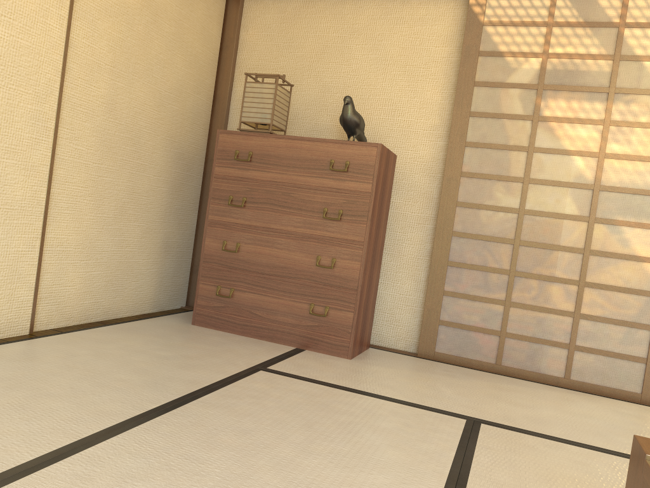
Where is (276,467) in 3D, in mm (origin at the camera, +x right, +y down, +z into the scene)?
(-140, 643, 1618)

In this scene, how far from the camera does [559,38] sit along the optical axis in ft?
10.5

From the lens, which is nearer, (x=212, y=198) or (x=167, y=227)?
(x=212, y=198)

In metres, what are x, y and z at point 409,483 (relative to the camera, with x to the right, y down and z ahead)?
(0.25, 0.70, 1.64)

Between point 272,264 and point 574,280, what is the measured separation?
5.60 feet

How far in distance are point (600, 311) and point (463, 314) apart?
29.1 inches

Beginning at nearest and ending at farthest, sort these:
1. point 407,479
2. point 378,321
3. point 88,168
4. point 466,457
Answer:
point 407,479 < point 466,457 < point 88,168 < point 378,321

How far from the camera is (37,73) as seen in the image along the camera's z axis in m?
2.56

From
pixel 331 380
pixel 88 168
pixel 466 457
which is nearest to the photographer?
pixel 466 457

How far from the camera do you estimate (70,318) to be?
3.00 meters

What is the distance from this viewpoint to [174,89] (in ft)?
11.7

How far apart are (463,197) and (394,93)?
2.73 ft

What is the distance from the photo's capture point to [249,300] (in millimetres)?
3290

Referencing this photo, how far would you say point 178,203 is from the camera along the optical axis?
377 cm

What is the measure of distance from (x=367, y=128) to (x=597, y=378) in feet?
6.63

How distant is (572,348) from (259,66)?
8.91 feet

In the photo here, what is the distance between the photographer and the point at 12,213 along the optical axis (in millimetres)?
2538

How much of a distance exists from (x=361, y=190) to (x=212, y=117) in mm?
1496

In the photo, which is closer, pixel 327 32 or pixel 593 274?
pixel 593 274

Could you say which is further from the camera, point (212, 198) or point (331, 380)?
point (212, 198)

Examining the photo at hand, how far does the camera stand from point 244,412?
203cm

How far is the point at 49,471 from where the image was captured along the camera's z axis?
4.64 feet

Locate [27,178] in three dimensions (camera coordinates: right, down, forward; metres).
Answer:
(-1.37, -0.30, 2.59)
